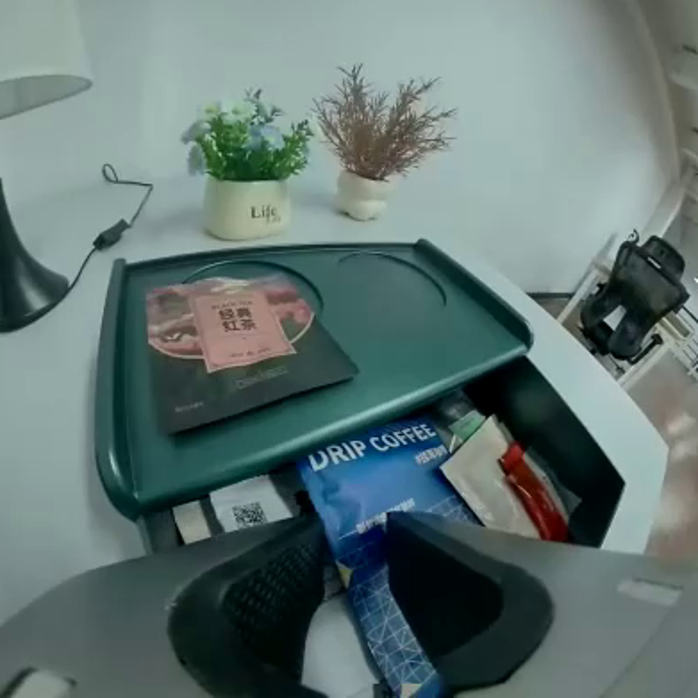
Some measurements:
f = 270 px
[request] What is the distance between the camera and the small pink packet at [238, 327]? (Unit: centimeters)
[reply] 12 centimeters.
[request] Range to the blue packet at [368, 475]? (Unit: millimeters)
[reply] 118 millimeters.
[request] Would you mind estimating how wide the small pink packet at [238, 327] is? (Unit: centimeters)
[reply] 4 centimeters.
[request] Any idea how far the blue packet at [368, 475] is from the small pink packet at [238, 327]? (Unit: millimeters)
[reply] 90 millimeters.
